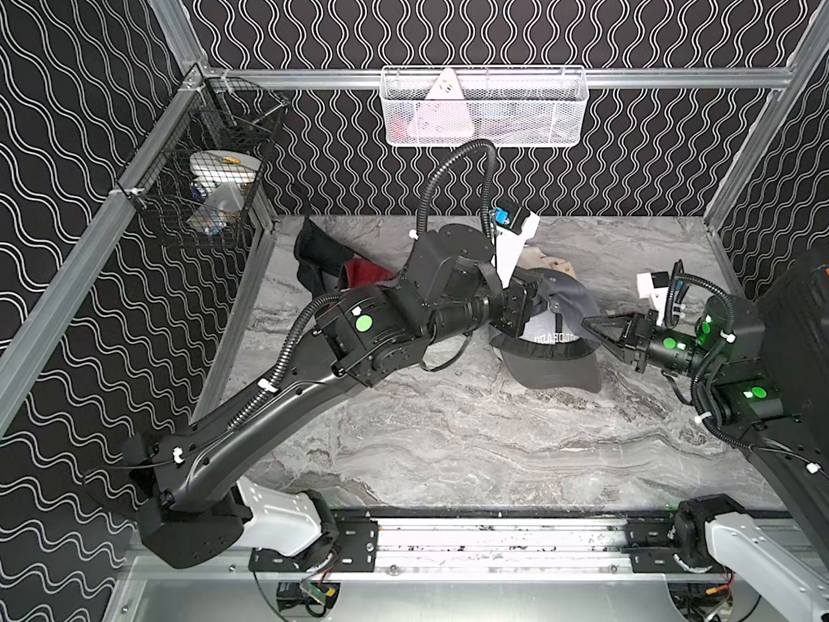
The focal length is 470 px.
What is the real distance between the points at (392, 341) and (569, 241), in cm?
85.6
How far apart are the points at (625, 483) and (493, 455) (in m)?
0.236
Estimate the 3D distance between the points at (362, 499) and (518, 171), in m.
0.798
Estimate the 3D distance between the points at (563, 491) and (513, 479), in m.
0.088
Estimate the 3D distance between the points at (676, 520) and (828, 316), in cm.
40.7
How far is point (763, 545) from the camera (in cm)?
58.0
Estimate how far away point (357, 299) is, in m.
0.450
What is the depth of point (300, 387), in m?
0.404
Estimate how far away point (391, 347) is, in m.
0.413
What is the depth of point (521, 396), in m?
0.926
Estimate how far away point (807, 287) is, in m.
0.794
